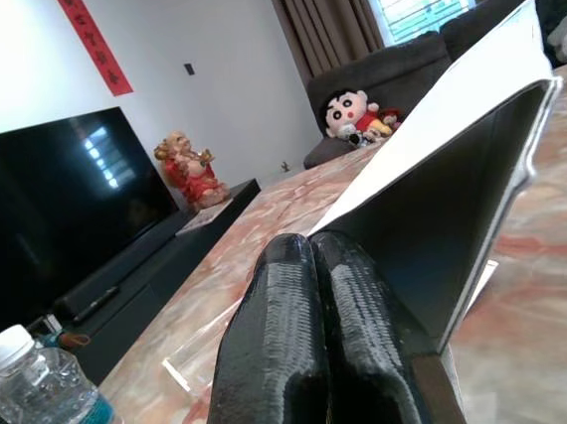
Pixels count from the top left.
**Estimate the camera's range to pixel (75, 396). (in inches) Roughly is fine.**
Looking through the camera, pixel (75, 396) is about 10 inches away.

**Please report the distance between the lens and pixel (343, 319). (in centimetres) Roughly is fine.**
The distance from the camera to pixel (343, 319) is 6 centimetres.

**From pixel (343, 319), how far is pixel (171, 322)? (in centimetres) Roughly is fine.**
As the crow flies, pixel (343, 319) to pixel (171, 322) is 50 centimetres.

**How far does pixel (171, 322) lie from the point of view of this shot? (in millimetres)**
Pixel (171, 322) lies at roughly 519 millimetres from the camera.

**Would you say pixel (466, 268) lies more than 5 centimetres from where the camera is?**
Yes.

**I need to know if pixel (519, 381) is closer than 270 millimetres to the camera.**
Yes.

